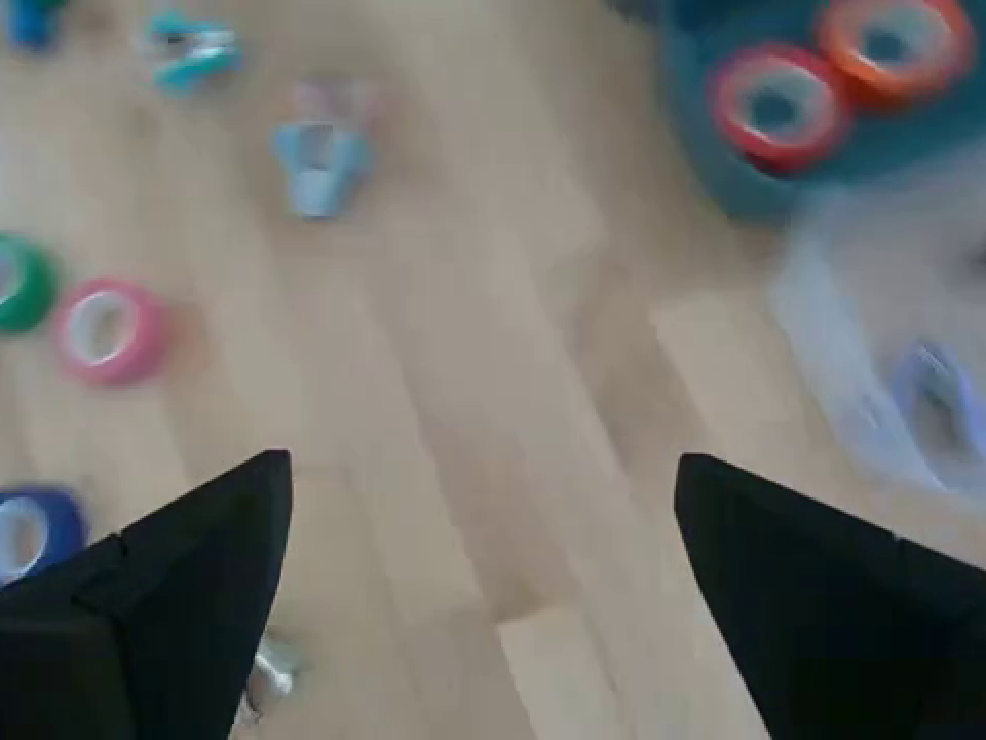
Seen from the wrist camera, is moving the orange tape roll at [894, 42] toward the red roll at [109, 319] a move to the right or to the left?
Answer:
left
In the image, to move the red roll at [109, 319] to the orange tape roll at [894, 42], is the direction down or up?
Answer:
up
